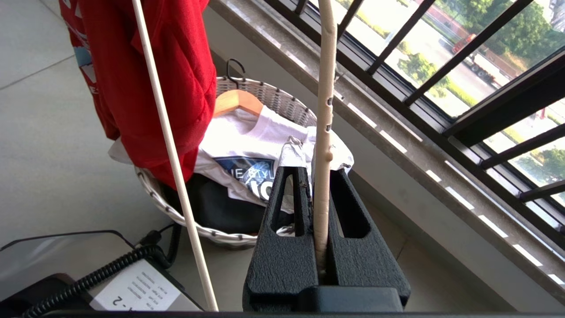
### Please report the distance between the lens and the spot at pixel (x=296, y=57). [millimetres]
793 mm.

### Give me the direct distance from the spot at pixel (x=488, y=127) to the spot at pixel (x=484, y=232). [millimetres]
I'd say 283 mm.

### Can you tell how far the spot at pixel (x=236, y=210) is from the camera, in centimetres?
About 51.8 cm from the camera.

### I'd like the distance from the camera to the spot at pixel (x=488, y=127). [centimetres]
About 70.6 cm from the camera.

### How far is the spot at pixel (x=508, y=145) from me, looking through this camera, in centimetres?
I'd estimate 72.2 cm.

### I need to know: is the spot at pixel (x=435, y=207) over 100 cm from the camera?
No

